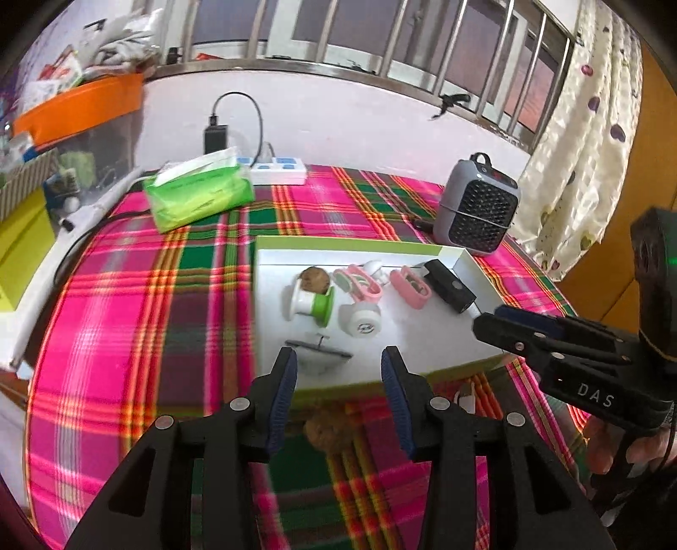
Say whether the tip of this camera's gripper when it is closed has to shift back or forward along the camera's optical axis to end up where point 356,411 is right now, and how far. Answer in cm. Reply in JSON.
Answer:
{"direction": "forward", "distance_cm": 3.6}

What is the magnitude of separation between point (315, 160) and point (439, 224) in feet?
1.08

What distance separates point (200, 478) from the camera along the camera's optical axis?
0.11 m

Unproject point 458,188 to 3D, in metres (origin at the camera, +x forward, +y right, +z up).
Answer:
(0.293, 0.155, 0.127)

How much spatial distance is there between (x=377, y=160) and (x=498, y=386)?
0.52 m

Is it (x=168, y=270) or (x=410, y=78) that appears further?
(x=410, y=78)

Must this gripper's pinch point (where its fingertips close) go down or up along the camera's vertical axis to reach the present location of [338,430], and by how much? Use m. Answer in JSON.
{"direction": "down", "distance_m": 0.048}

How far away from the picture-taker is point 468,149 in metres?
0.55

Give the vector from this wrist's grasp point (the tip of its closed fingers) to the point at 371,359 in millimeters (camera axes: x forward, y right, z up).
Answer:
(69, 26, -22)

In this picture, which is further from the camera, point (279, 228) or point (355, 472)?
point (279, 228)

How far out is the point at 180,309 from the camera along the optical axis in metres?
0.19

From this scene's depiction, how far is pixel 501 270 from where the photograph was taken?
0.35m

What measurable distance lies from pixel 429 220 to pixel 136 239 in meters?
0.44

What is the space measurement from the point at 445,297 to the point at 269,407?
0.23m

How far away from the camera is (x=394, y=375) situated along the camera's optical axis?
0.317 feet

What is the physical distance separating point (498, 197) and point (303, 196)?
11.12 inches

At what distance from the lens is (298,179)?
40.1 centimetres

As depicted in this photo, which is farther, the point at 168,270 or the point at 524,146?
the point at 524,146

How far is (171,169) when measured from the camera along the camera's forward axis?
0.787ft

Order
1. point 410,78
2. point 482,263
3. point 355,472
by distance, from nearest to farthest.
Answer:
point 355,472 < point 482,263 < point 410,78

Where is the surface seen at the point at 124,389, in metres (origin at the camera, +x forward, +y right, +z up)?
(0.131, -0.155, -0.074)

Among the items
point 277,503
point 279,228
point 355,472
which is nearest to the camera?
point 277,503

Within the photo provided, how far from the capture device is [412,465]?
0.14 metres

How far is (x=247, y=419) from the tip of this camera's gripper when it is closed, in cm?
6.7

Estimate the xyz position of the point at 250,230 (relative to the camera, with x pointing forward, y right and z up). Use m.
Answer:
(0.287, -0.102, 0.066)

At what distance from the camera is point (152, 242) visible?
24.0 centimetres

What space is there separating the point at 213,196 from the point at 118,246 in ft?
0.44
